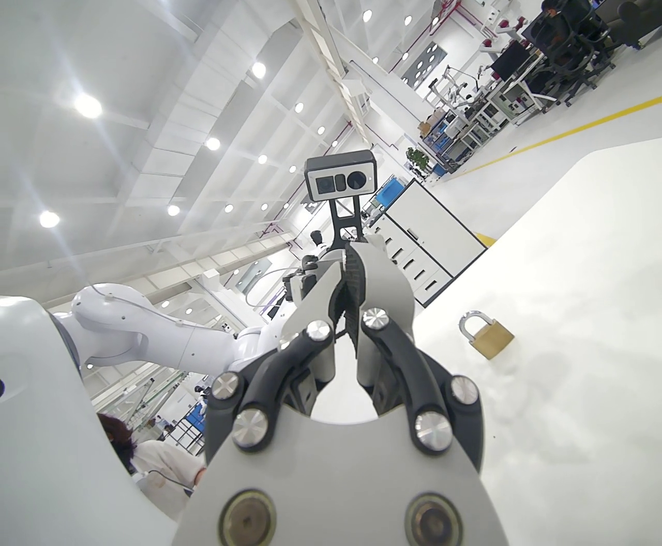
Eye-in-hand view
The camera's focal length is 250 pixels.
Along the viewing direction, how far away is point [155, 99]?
2.584 metres

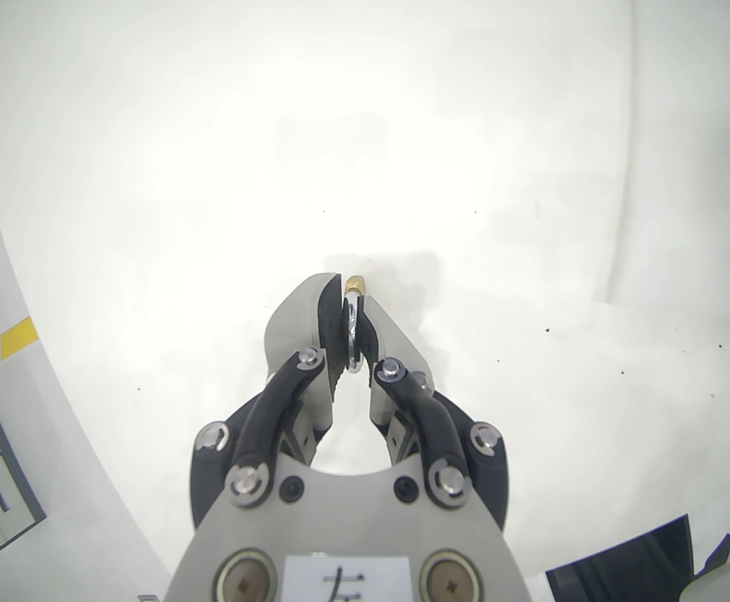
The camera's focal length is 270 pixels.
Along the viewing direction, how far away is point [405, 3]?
0.150 metres

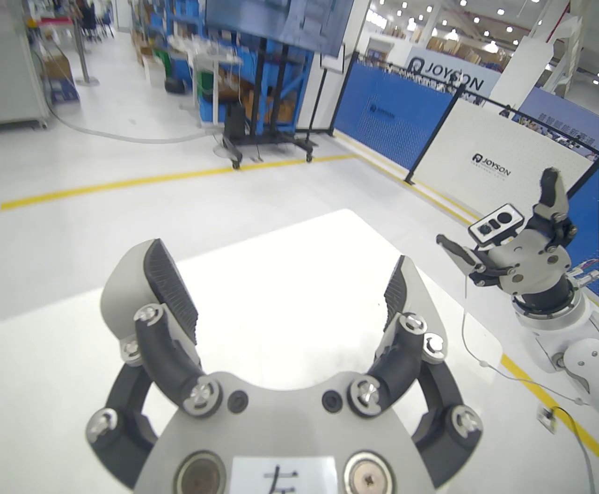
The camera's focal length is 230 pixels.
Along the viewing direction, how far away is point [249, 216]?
1.693 metres

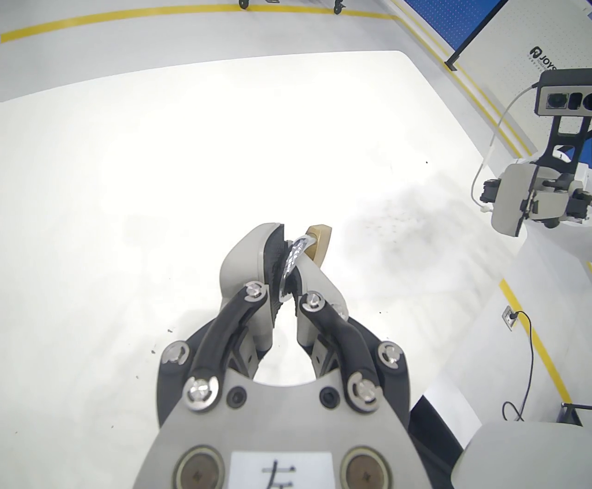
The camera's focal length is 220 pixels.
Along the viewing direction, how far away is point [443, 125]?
0.513 metres

